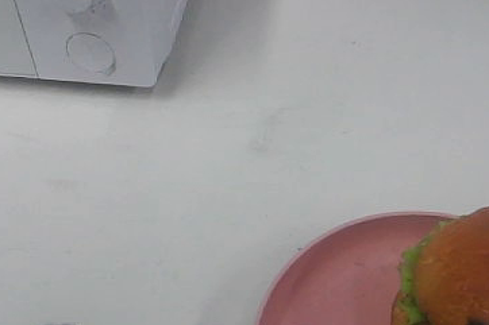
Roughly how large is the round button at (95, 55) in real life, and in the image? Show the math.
True span ≈ 3.7 cm
Endpoints: (67, 41), (114, 64)
Span in the image = √((114 - 67)² + (64 - 41)²) = 52 px
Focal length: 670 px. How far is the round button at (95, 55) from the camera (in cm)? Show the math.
Distance = focal length × true span / span in the image = 670 × 3.7 / 52 = 47.7 cm
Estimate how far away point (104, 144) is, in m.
0.506
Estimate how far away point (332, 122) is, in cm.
52.7
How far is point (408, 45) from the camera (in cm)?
59.5
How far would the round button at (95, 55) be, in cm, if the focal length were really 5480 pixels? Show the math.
Distance = focal length × true span / span in the image = 5480 × 3.7 / 52 = 389.9 cm
